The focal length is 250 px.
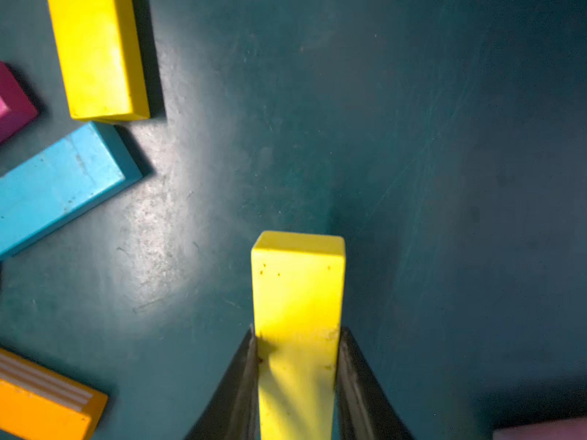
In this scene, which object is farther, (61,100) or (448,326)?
(448,326)

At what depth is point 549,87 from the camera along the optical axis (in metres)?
0.13

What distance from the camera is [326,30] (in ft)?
0.40

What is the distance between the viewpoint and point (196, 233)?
0.450ft

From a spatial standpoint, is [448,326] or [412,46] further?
[448,326]

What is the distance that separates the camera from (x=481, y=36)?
4.88 inches

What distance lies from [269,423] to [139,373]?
0.322 feet

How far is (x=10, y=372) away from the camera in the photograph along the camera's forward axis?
0.449 ft

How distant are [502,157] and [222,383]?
0.542ft

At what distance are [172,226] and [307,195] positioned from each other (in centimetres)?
7.6

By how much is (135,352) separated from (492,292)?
0.21 metres

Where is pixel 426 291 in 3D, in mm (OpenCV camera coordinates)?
(77, 38, 145)

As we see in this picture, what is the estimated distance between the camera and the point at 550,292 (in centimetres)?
14.7

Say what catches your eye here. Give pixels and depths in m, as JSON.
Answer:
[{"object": "yellow block", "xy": [298, 289], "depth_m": 0.080}]

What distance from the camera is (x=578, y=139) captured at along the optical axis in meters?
0.13

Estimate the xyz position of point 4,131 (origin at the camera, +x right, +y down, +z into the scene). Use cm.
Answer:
(-14.6, -4.2, 12.1)

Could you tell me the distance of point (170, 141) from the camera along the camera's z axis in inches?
5.08
